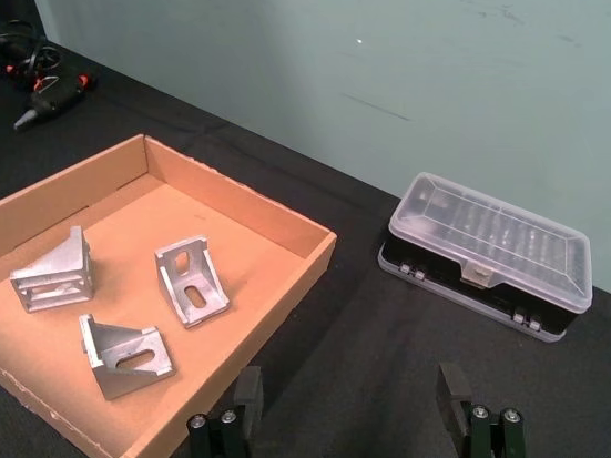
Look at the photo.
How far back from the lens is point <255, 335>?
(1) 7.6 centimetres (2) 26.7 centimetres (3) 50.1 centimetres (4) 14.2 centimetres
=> (2) 26.7 centimetres
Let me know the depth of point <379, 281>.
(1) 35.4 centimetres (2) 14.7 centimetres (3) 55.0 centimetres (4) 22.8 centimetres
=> (1) 35.4 centimetres
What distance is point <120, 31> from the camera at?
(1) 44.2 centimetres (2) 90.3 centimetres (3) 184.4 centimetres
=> (2) 90.3 centimetres
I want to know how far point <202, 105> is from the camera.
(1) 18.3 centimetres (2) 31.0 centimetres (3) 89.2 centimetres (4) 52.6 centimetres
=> (3) 89.2 centimetres
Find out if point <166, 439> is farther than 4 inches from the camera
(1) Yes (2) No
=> (1) Yes
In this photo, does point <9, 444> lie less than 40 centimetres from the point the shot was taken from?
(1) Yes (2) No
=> (1) Yes
